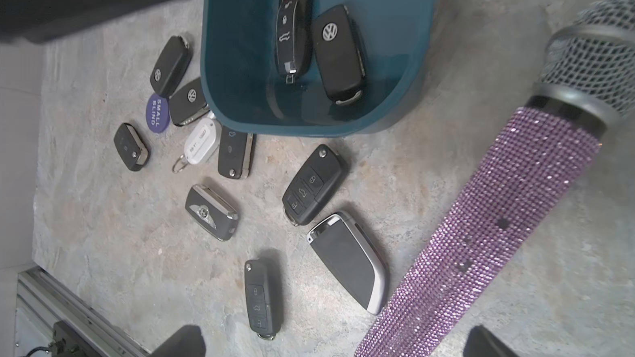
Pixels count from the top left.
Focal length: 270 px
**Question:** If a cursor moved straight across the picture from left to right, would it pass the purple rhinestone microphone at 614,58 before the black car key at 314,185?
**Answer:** no

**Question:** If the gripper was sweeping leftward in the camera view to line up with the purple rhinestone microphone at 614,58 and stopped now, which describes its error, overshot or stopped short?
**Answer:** overshot

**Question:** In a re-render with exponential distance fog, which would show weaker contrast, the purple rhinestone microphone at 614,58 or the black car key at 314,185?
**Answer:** the black car key

